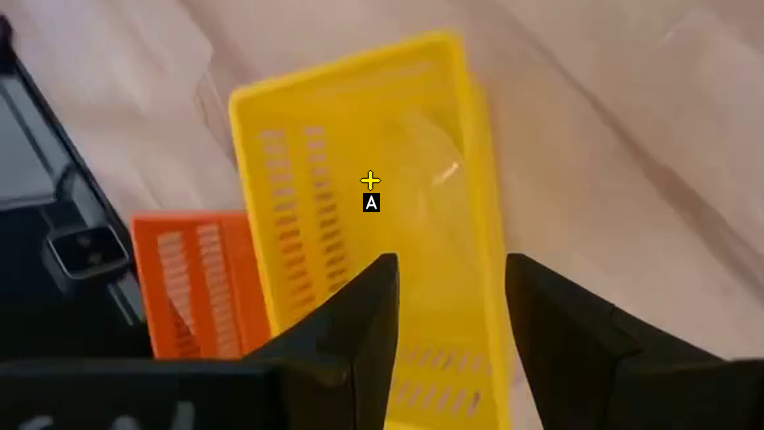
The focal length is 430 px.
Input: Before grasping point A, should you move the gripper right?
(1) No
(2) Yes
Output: 1
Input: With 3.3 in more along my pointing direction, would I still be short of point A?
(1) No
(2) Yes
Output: 2
